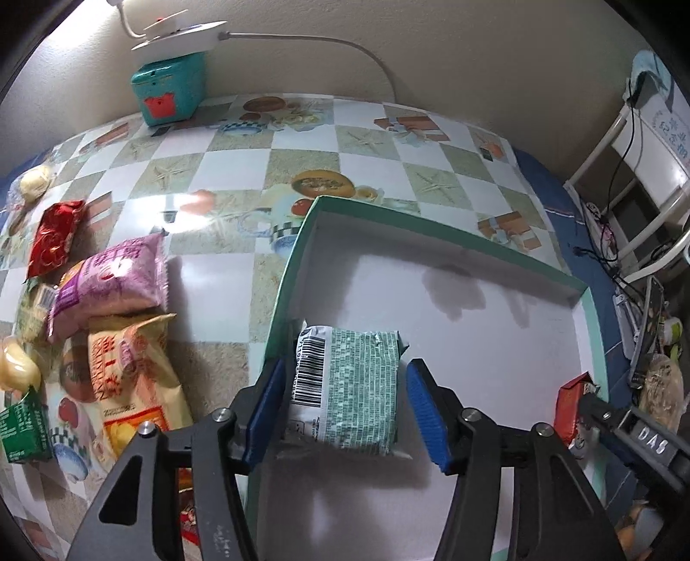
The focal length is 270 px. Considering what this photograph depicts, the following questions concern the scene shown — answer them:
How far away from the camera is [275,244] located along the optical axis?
0.17 meters

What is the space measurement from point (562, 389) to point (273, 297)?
24.4cm

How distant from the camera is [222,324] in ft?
0.47

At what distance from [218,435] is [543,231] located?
36.1 cm

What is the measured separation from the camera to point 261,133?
0.23 metres

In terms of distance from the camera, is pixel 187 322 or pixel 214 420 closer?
pixel 214 420

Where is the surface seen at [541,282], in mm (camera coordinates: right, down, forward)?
(191, -13, 203)

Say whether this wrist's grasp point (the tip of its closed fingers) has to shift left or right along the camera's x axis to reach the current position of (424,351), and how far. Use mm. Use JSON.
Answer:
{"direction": "right", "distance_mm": 51}

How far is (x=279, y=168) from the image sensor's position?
20.7cm

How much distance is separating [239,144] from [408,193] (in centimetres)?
17.0

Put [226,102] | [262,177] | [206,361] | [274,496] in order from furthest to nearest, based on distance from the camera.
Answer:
[226,102] > [262,177] > [206,361] > [274,496]

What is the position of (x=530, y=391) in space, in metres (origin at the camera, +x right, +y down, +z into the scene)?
(0.146, 0.074, 0.160)

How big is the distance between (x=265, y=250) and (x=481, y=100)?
0.41m

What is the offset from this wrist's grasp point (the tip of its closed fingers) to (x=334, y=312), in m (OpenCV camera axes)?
(-0.005, -0.025, 0.027)

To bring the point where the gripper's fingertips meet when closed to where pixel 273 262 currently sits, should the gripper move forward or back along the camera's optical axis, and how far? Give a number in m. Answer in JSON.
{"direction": "forward", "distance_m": 0.036}

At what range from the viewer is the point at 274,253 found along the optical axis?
0.17 metres

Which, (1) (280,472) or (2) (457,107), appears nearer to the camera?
(1) (280,472)

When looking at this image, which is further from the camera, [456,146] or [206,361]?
[456,146]

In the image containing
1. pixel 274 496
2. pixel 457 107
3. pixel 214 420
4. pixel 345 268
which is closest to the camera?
pixel 214 420

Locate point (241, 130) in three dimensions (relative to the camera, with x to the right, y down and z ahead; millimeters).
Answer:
(-108, -175, 226)

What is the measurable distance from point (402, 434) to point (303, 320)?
0.09 metres

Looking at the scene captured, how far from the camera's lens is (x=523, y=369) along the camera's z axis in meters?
0.17

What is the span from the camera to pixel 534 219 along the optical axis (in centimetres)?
25.8

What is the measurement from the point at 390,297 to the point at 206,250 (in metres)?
0.13

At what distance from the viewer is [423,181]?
0.23 m

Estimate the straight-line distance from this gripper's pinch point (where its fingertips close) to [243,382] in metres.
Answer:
0.06

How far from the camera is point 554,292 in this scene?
20.9 cm
